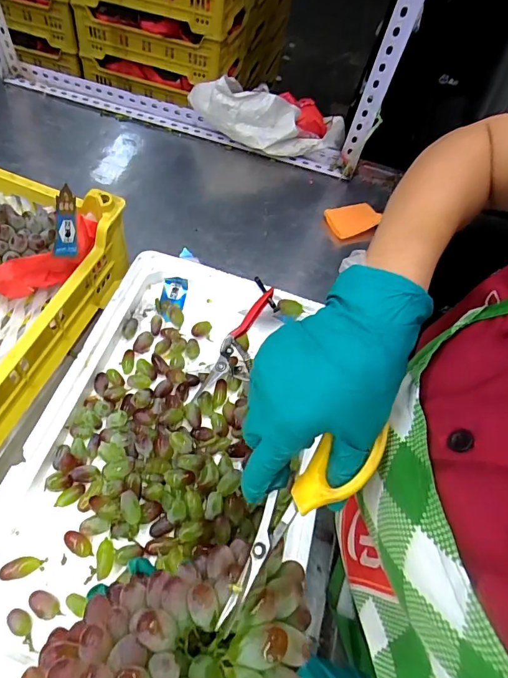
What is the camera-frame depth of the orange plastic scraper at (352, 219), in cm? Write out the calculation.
Edge pixels: (326, 224), (381, 215)
Physical size across the line of sight ≈ 9.4 cm
Size in the image = √((381 - 326)² + (224 - 215)²) = 56 px
Focal length ≈ 410 px
Depth = focal length × physical size / size in the image = 410 × 9.4 / 56 = 68.8 cm
